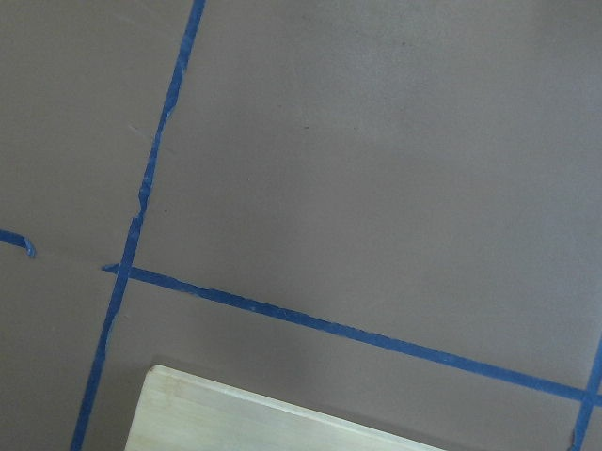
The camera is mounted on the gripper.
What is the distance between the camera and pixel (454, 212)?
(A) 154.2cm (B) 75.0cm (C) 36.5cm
(C) 36.5cm
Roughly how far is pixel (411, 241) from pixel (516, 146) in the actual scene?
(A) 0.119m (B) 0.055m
(A) 0.119m
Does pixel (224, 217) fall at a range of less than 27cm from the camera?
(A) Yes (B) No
(B) No
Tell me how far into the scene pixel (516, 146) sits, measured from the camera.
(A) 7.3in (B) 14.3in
(B) 14.3in
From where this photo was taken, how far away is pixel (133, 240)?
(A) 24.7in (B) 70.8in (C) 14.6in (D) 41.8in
(C) 14.6in
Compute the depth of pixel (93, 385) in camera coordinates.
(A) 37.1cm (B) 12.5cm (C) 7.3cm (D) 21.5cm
(A) 37.1cm
